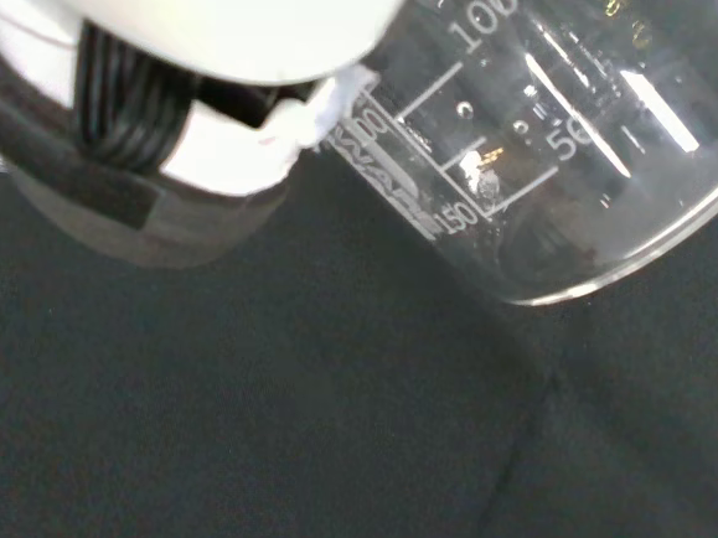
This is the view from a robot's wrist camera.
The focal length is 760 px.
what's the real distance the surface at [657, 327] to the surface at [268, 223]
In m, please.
0.197
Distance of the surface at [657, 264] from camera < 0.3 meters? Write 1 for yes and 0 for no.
0
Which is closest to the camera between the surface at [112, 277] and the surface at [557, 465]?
surface at [112, 277]
